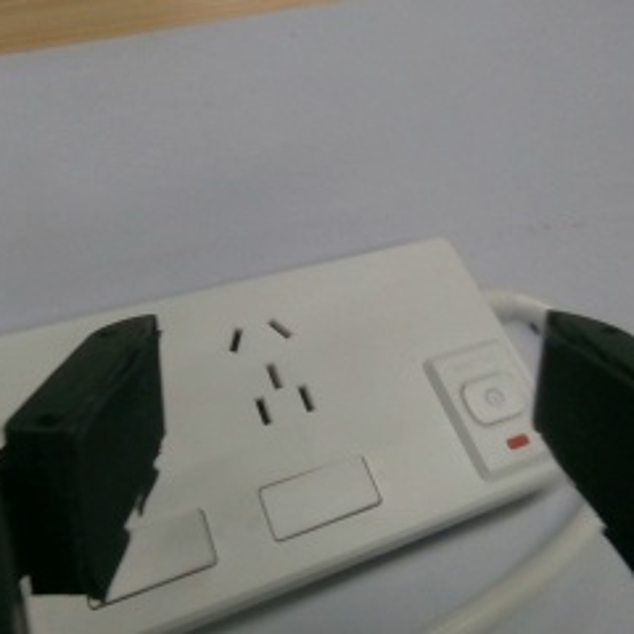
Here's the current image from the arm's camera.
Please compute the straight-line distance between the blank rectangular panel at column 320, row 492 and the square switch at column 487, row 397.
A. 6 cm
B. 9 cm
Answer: A.
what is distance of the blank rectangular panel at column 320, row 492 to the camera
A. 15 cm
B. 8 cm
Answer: A.
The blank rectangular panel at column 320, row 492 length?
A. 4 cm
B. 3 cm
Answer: B.
